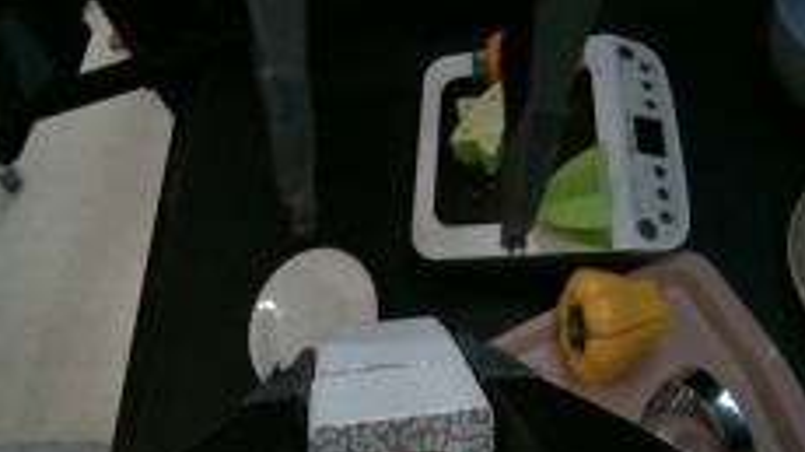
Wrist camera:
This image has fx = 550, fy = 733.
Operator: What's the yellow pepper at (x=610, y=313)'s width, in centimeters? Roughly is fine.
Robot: 6 centimeters
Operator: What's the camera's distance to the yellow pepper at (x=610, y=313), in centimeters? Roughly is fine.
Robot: 32 centimeters
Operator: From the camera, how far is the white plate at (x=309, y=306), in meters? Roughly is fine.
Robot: 0.43 meters
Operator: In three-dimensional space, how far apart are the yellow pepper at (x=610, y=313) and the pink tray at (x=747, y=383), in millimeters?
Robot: 90 millimeters
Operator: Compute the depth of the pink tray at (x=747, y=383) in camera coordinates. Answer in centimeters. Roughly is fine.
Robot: 33 centimeters
